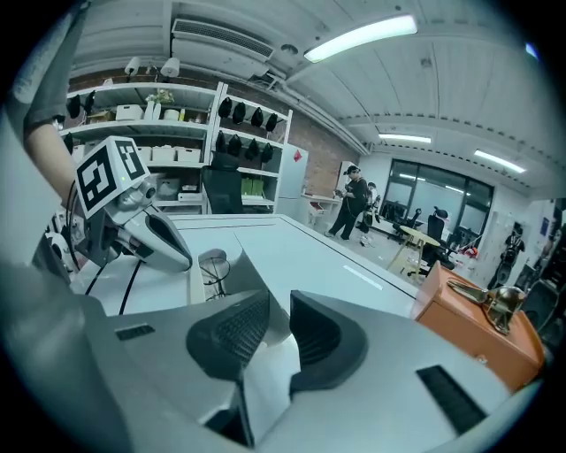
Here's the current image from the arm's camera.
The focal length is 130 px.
Out of the point at (256, 190) and the point at (382, 214), closest to the camera is the point at (256, 190).
The point at (172, 302) lies at roughly 0.4 feet from the camera.
Looking through the camera, the point at (371, 146) is about 12.4 feet away.
From where the picture was taken, the point at (386, 195) is about 13.4 feet away.
